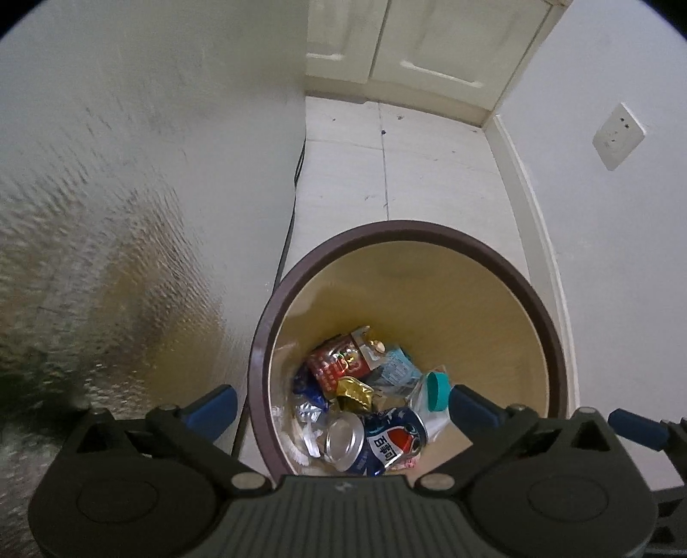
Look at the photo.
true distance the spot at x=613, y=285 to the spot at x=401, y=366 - 378 mm
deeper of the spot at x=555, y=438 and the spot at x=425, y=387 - the spot at x=425, y=387
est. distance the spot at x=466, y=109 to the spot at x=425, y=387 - 763 mm
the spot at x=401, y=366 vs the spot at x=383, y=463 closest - the spot at x=383, y=463
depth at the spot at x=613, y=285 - 377 mm
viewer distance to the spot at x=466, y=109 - 702 mm
